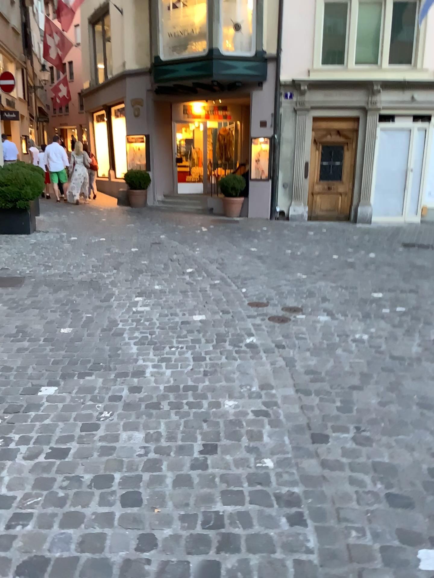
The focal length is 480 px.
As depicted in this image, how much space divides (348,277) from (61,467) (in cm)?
365

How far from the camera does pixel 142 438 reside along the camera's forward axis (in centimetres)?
229

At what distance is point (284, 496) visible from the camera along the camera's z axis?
1908 millimetres

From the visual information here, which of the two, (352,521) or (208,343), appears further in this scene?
(208,343)

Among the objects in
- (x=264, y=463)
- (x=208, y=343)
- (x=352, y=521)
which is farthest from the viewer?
(x=208, y=343)

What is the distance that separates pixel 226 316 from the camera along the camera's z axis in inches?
164

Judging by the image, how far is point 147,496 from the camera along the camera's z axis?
1.89m

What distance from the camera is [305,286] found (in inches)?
189

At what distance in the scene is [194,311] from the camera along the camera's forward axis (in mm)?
4273

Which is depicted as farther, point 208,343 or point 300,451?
point 208,343

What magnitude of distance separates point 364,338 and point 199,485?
2053mm

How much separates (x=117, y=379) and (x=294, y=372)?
1.11 m

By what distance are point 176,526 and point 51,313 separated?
2758 millimetres

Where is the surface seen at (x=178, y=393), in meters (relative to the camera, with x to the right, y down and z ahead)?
(-0.22, 0.64, 2.76)

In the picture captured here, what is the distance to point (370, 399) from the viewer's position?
2.72 m

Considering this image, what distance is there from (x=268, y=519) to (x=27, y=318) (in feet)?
9.43

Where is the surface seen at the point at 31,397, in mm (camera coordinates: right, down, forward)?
(-1024, 638, 2664)

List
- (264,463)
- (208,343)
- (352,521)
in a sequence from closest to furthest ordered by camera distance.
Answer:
(352,521) → (264,463) → (208,343)

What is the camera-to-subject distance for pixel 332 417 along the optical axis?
252 centimetres

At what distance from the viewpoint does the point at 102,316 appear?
4105 millimetres

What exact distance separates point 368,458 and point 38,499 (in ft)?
4.66

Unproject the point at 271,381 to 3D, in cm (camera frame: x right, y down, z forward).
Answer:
(34, 61, 294)
